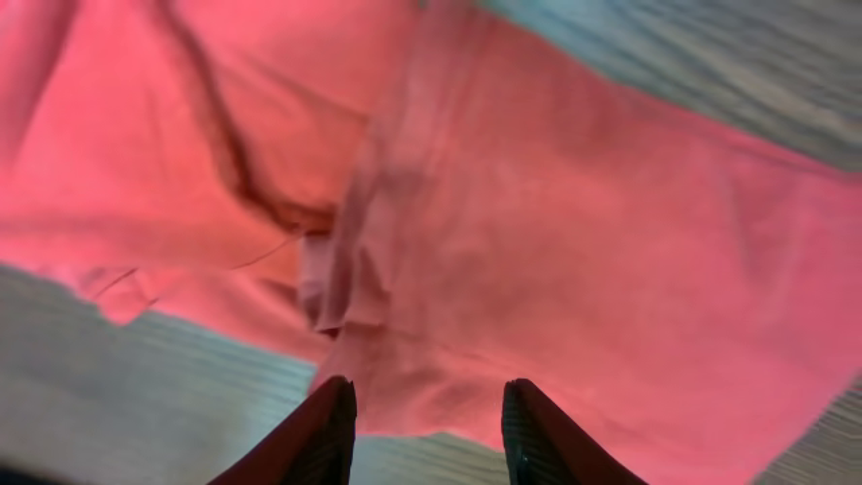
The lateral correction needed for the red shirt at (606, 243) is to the right.
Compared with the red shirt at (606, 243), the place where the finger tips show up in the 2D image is lower.
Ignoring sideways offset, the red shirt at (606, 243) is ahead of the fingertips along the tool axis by 90 mm.
